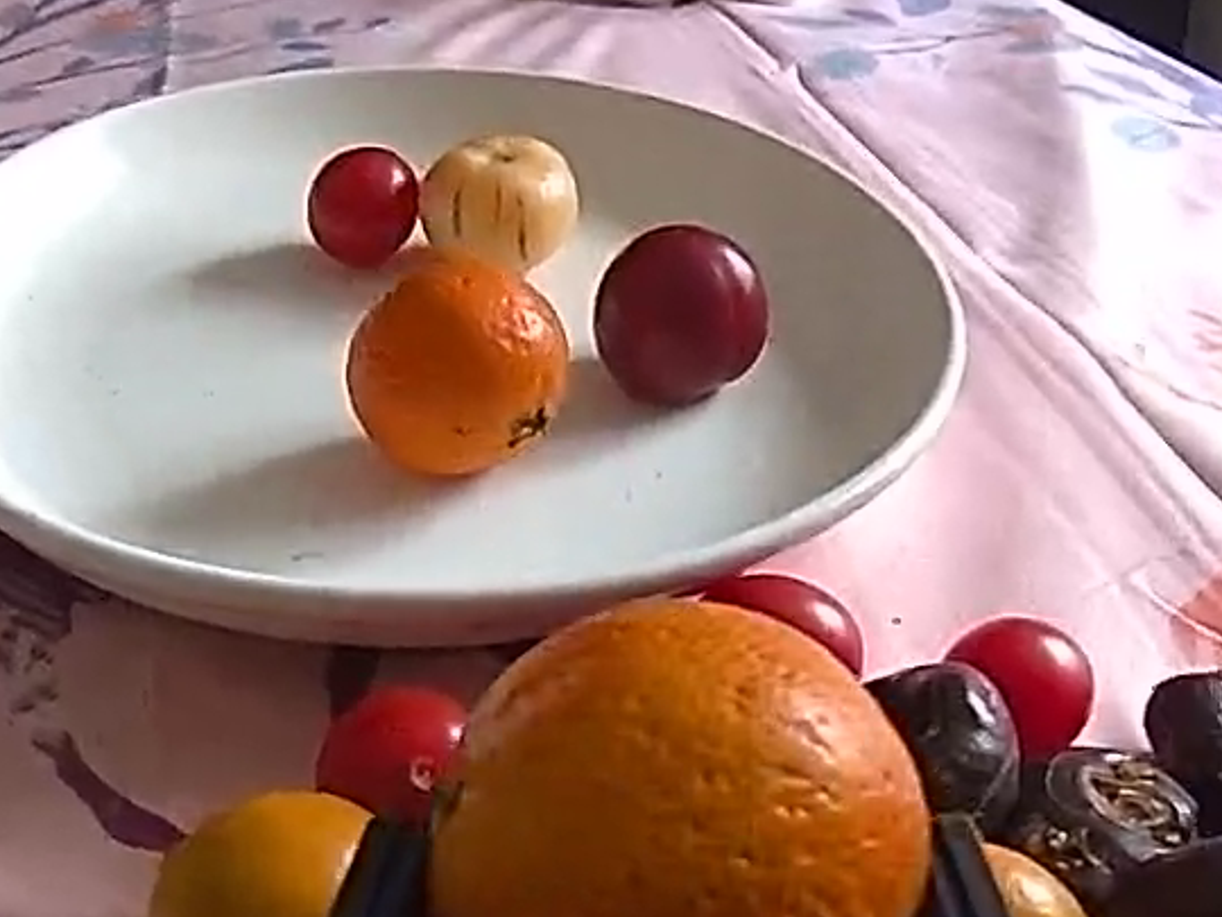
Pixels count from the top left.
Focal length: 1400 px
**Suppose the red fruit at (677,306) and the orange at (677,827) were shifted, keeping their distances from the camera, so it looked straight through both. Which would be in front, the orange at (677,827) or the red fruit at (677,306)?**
the orange

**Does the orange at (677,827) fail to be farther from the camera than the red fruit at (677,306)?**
yes

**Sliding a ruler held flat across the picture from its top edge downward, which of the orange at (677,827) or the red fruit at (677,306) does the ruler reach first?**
the red fruit

